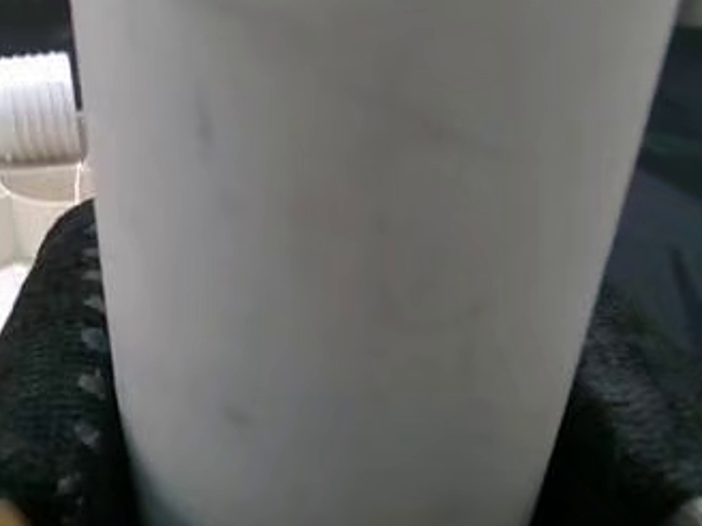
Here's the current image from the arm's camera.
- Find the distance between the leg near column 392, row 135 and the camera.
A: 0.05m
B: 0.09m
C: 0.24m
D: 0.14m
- A: 0.05m
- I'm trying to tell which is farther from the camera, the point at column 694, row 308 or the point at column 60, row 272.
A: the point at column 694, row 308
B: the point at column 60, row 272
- A: the point at column 694, row 308
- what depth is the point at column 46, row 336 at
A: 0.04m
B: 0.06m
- B: 0.06m
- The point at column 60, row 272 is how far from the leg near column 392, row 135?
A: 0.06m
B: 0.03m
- B: 0.03m
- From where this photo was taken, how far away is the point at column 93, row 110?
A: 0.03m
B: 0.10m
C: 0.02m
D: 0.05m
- D: 0.05m
